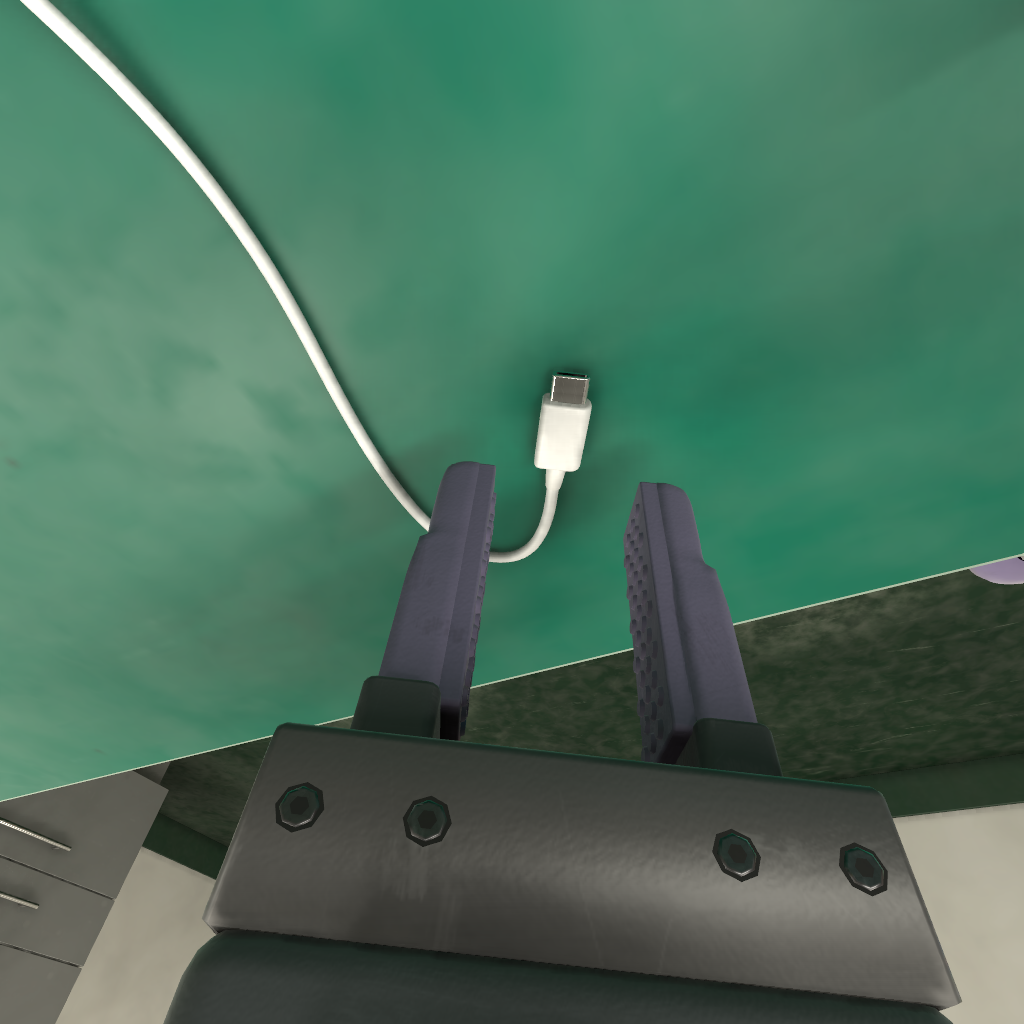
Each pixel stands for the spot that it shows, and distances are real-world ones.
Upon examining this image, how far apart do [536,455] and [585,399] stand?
0.72 inches

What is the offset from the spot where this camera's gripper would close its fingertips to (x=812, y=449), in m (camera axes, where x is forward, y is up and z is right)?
(0.015, 0.013, 0.061)

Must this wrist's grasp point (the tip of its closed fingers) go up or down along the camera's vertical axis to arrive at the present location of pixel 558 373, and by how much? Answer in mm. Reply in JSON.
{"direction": "up", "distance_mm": 28}

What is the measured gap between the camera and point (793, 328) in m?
0.126

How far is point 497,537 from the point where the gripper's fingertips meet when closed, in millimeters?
45

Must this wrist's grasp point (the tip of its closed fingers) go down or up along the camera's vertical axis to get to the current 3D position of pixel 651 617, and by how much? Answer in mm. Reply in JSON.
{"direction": "down", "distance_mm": 20}

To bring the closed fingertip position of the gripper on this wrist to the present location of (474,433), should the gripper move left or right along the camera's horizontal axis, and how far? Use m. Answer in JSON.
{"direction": "left", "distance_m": 0.020}

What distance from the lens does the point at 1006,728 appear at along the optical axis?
154.8 cm

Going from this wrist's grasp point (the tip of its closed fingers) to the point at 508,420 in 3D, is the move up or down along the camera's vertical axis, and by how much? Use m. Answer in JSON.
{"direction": "up", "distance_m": 0.020}

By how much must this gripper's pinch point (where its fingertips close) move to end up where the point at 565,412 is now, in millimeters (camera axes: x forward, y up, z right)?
(6, 20, 1)

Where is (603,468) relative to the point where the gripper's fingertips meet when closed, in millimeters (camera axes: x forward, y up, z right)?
(23, 9, 12)

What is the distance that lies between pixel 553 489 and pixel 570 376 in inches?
1.23

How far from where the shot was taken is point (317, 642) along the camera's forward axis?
212 millimetres

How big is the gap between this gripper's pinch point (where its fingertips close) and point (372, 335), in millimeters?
55

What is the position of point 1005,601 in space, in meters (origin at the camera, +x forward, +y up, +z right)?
(1.243, -0.183, 1.008)

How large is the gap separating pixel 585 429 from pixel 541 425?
0.033 feet

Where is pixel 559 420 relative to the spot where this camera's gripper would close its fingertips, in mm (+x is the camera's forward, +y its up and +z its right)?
(7, 19, 0)

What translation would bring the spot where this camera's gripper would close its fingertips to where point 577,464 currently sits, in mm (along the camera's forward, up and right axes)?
(16, 9, 5)

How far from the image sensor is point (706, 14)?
94mm

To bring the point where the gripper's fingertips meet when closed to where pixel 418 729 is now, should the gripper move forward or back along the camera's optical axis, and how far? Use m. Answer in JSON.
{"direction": "back", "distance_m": 0.053}
